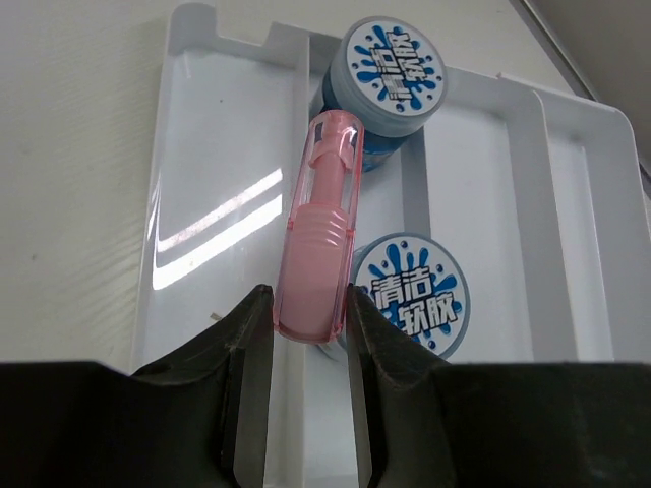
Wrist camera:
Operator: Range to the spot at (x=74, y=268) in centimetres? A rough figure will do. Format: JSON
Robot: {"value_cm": 21}
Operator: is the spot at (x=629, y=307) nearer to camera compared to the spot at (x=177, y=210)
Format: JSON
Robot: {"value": false}
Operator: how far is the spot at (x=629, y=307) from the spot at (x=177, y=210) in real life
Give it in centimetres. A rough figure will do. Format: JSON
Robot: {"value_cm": 34}
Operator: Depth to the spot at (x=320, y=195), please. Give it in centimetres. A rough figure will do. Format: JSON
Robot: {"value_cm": 15}
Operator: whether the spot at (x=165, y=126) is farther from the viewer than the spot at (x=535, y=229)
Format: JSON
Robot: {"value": false}
